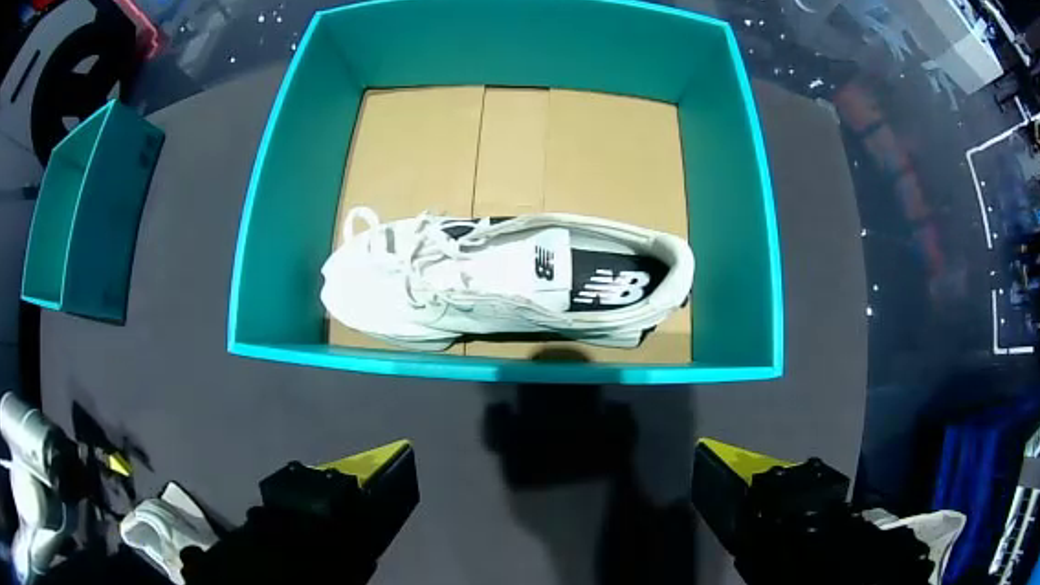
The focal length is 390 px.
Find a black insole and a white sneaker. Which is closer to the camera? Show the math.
Black insole: pixel (606, 279), depth ≈ 30.6 cm
White sneaker: pixel (426, 281), depth ≈ 25.5 cm
Depths: 25.5 < 30.6
Answer: white sneaker
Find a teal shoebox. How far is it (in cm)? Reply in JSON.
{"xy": [475, 37], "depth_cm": 28.8}
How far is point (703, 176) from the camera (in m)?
0.330
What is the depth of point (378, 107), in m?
0.354
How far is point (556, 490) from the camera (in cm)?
33.6
